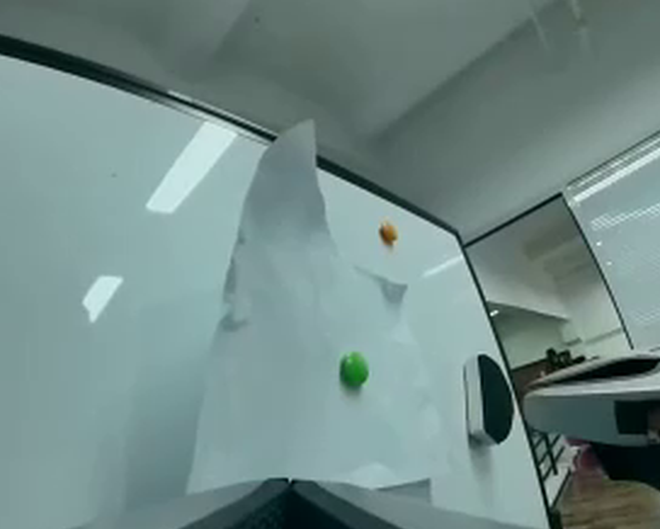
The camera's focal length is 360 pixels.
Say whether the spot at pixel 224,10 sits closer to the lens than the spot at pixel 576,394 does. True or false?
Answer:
false
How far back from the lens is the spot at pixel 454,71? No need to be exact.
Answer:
8 ft
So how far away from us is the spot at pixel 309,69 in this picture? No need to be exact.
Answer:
7 ft
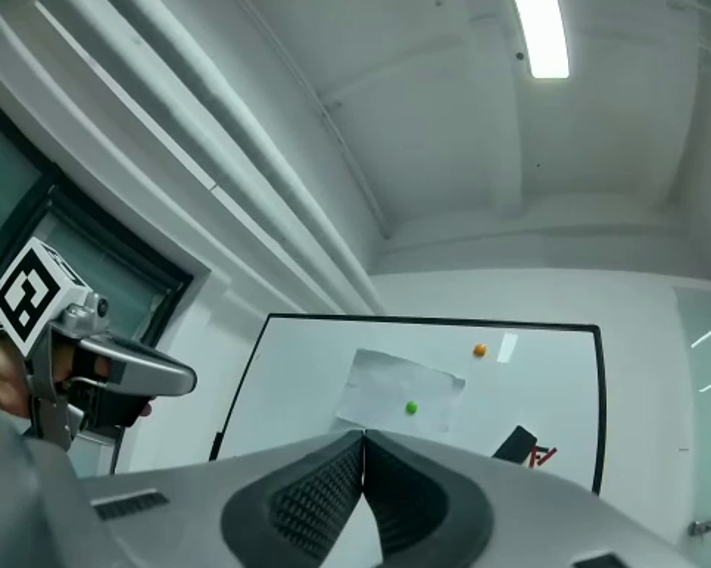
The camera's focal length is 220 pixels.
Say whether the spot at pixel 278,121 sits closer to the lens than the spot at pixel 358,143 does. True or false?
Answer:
true
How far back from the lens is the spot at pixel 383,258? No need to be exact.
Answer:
7 ft
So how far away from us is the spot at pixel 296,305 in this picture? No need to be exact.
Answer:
4 ft
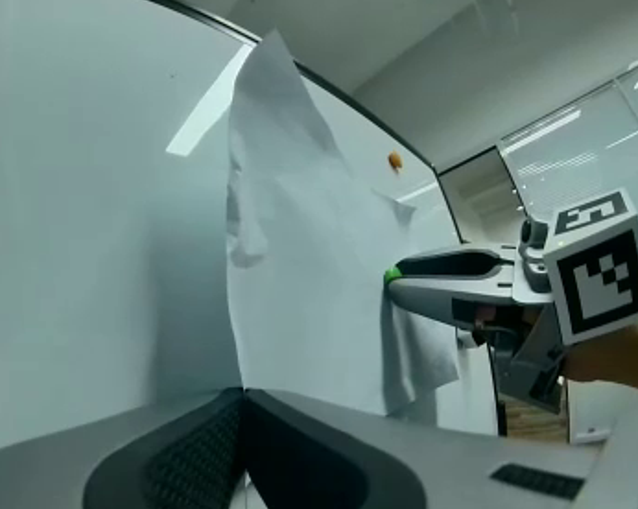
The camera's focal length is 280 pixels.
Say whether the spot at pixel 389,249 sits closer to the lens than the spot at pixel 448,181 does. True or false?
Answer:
true
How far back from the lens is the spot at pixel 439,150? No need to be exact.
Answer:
8 ft
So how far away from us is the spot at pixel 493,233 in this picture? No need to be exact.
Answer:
9 ft
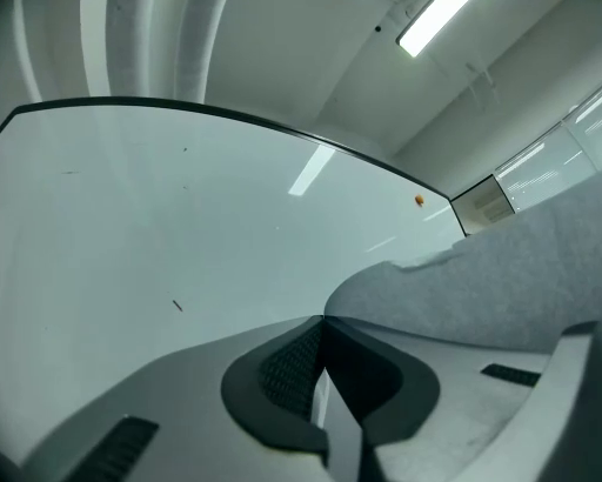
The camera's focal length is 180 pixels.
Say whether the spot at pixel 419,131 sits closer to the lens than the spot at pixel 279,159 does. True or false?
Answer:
false
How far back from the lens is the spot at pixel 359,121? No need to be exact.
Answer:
6 ft
